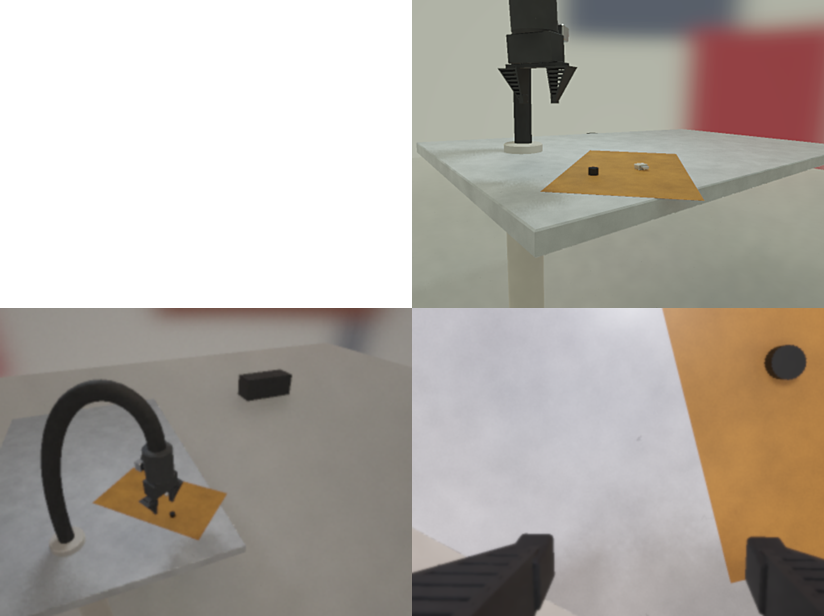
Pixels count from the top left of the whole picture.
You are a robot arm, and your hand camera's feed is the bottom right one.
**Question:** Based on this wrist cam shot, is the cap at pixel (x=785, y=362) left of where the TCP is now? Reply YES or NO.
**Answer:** NO

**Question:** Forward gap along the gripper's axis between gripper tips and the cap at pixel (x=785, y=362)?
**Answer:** Approximately 0.110 m.

